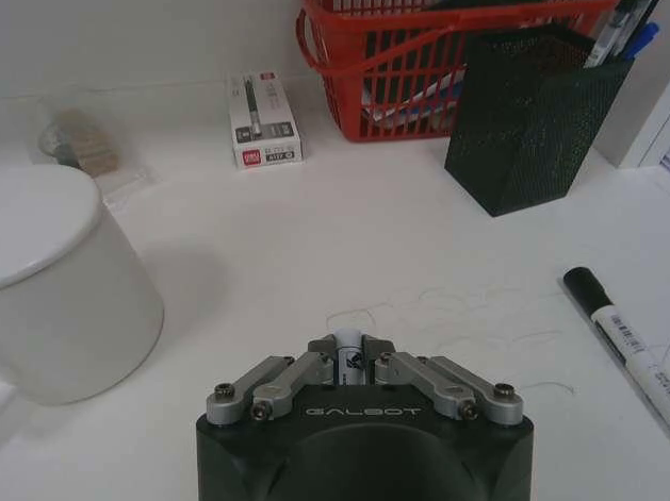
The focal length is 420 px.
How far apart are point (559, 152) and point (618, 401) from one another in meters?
0.166

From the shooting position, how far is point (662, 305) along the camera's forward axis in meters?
0.263

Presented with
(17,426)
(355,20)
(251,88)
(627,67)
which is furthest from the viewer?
(251,88)

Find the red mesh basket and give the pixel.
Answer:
(419, 59)

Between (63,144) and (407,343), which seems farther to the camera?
(63,144)

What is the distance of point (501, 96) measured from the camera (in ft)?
0.903

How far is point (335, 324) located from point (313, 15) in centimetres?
23.4

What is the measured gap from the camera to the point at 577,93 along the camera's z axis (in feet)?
0.846

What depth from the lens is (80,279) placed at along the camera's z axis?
0.594 feet

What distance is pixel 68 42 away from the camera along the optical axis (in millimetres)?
431

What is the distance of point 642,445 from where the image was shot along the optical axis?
0.675ft

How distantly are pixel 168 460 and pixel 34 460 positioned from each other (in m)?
0.066

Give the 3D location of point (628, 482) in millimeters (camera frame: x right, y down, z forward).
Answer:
(137, 109, 194)

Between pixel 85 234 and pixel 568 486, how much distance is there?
0.812 ft

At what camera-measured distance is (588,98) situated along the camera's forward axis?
0.870 feet

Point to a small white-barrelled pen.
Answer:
(349,351)

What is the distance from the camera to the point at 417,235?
30.8 cm

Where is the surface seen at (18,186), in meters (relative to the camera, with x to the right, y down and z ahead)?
(-0.150, -0.030, 0.194)

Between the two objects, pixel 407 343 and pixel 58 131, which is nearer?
pixel 407 343
